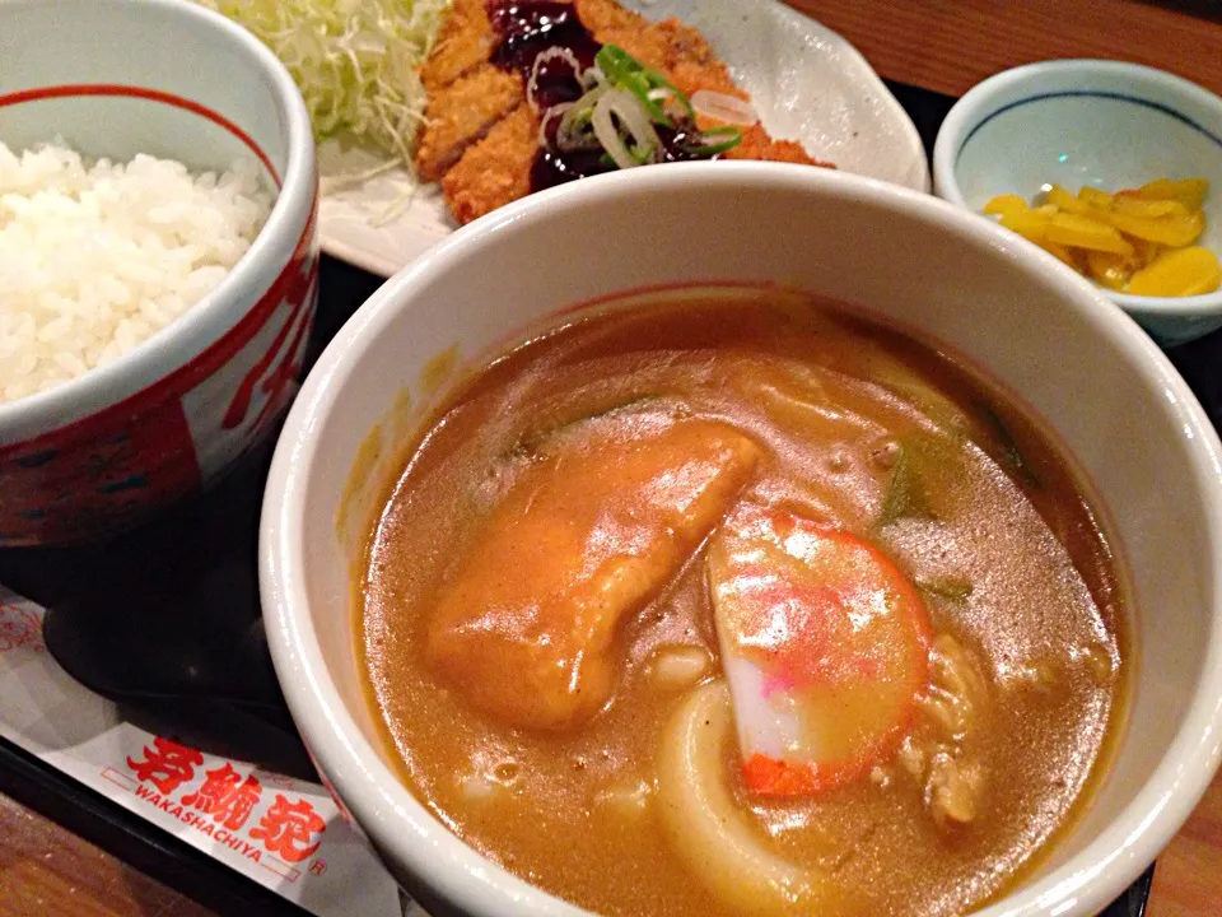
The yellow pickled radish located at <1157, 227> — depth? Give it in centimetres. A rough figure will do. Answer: Maybe 46cm.
